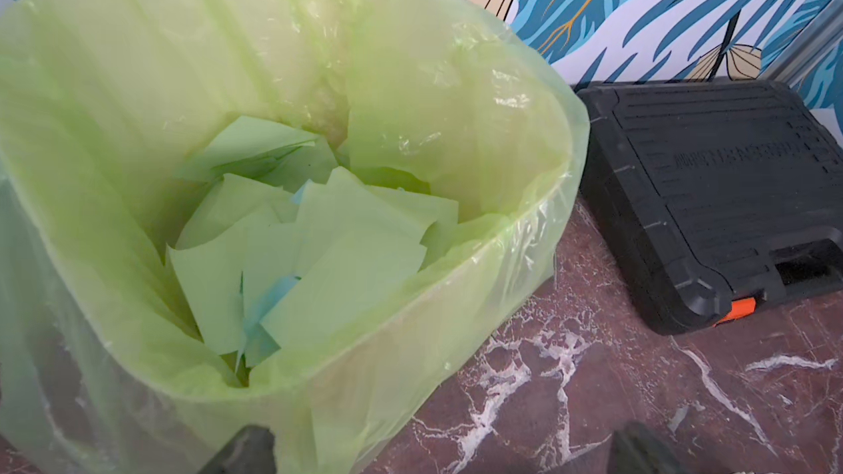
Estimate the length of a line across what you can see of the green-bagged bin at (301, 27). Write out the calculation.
True size ≈ 22.9 cm
Opposite edges: (18, 0), (427, 396)
Size in the image = √((427 − 18)² + (396 − 0)²) = 569 px
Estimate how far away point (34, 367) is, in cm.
13.6
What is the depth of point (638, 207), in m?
0.47
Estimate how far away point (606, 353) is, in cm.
44.9
